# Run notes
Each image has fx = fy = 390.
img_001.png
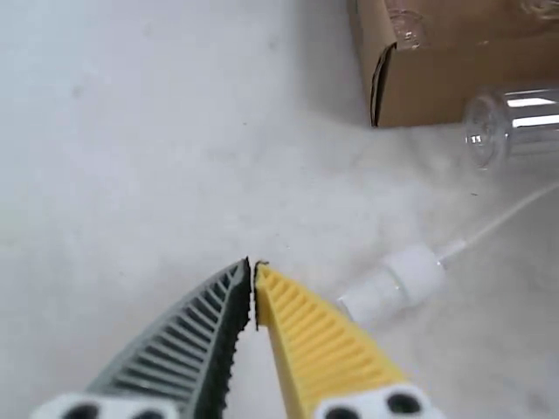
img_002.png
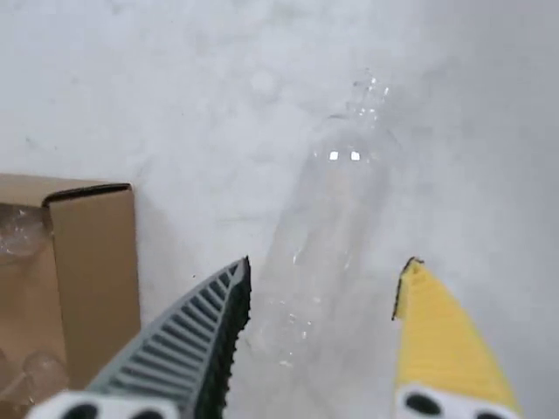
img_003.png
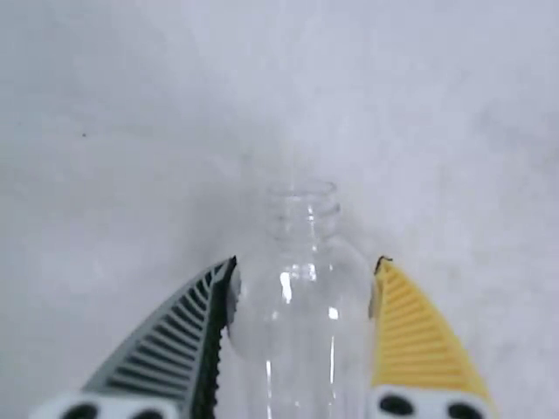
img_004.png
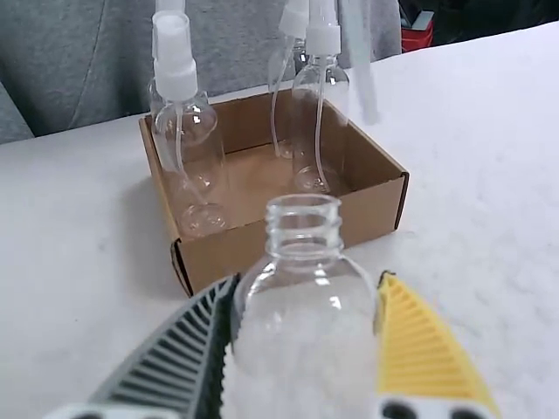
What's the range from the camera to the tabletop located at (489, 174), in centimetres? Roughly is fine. 33 cm
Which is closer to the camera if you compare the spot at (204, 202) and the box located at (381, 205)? the box located at (381, 205)
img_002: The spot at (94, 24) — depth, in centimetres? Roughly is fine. 21 cm
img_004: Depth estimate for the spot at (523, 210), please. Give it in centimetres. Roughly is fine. 30 cm
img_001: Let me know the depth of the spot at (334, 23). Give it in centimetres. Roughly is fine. 27 cm
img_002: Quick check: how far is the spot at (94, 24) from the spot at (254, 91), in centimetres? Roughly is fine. 10 cm
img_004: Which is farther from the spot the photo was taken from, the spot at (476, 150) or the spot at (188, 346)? the spot at (476, 150)
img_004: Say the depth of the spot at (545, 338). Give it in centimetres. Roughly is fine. 22 cm
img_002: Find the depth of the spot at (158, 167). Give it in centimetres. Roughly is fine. 21 cm
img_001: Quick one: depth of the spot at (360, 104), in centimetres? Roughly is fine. 23 cm
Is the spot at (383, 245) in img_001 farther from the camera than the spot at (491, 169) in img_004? nope
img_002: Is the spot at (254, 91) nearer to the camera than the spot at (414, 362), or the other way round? the spot at (414, 362)
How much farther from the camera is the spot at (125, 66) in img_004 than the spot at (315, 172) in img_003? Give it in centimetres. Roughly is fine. 29 cm
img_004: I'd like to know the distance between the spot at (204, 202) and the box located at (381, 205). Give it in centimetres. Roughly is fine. 14 cm
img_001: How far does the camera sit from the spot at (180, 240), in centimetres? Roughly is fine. 19 cm
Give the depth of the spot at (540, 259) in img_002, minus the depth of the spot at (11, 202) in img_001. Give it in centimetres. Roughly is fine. -7 cm
